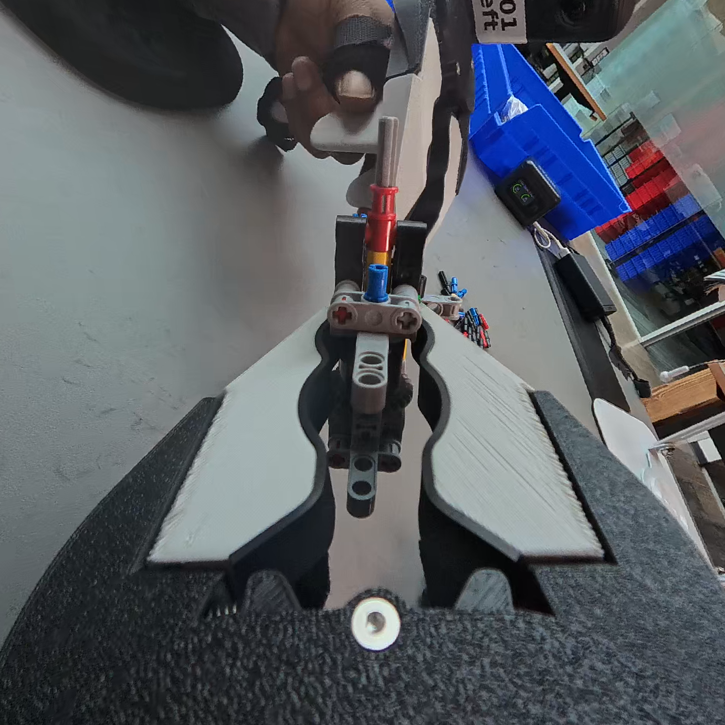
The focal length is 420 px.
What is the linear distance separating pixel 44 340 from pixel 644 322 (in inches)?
196.29

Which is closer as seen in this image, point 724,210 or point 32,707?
point 32,707

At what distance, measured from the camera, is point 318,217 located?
292 millimetres

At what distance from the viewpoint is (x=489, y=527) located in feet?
0.220

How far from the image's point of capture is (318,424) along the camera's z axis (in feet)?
0.358

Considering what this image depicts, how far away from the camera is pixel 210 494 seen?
0.243ft

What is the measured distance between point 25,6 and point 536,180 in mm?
531

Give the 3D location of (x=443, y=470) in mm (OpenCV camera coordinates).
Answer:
(15, 19, 77)

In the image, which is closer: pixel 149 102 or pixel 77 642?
pixel 77 642

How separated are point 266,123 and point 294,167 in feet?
0.110

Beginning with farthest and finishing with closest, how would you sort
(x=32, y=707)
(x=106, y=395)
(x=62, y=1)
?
(x=62, y=1) → (x=106, y=395) → (x=32, y=707)

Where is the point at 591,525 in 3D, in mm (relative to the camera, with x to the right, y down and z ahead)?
(37, 26, 67)

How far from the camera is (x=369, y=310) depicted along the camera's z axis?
106 mm

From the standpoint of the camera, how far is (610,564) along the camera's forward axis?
6.1 cm

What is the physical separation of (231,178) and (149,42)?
0.078 metres

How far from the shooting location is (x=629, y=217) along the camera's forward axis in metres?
4.542

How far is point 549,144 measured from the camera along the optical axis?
1.882 ft
